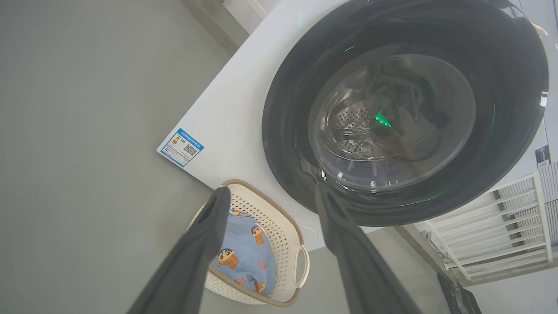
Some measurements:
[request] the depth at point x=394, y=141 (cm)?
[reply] 48.0 cm.
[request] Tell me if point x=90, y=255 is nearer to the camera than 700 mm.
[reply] Yes.
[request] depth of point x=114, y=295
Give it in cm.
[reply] 34.5 cm.
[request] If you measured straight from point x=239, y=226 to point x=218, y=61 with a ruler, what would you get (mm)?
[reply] 705 mm.
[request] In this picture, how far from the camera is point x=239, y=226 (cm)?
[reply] 51.2 cm.
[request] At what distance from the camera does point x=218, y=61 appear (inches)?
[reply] 35.8 in.
